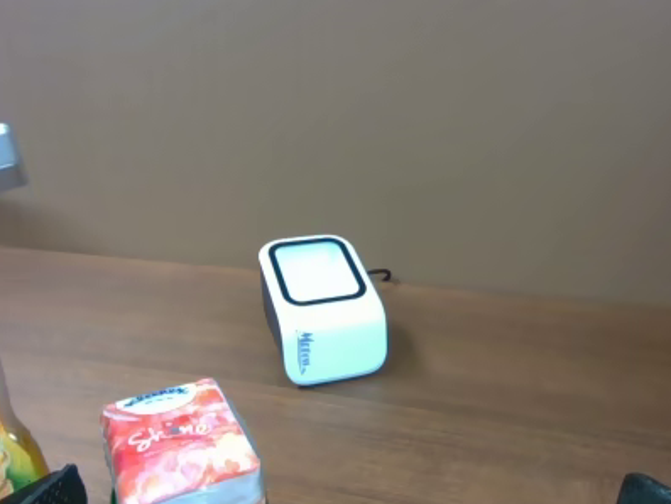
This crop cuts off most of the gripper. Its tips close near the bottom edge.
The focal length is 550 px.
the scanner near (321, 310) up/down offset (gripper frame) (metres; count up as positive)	-0.121
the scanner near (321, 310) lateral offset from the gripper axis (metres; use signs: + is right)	-0.024
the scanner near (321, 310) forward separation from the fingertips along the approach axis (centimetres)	32.6
